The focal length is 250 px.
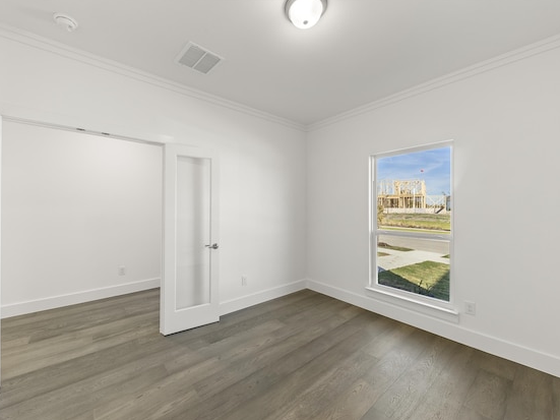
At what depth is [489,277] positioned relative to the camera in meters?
2.63

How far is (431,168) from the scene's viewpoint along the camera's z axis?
313 centimetres

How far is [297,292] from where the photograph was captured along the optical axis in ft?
13.8

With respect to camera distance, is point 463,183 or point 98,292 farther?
point 98,292

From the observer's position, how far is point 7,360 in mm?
2065

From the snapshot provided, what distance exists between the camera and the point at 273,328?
9.63 feet

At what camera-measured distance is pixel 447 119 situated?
2.88 meters

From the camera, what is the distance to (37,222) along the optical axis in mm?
3178

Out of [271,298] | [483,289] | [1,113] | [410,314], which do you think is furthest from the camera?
[271,298]

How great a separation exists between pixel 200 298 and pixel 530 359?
3.34 m

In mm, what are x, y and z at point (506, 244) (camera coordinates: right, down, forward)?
(2175, 336, 2542)

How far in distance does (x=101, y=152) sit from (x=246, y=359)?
3.76 m

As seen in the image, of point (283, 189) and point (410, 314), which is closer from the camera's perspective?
point (410, 314)

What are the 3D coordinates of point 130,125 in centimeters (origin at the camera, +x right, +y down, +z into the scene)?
(-161, -90, 252)

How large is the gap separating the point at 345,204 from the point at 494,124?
6.10ft

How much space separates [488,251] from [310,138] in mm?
2904

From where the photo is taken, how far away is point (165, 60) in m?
2.41

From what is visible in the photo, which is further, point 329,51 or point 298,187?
point 298,187

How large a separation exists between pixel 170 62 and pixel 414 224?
339 centimetres

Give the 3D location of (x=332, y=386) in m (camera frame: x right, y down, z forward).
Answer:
(0.42, 1.44, 2.02)

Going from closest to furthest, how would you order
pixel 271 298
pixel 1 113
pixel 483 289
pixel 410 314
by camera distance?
pixel 1 113 < pixel 483 289 < pixel 410 314 < pixel 271 298

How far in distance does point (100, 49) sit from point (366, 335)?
4.02 meters

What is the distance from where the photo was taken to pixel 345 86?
3.05m
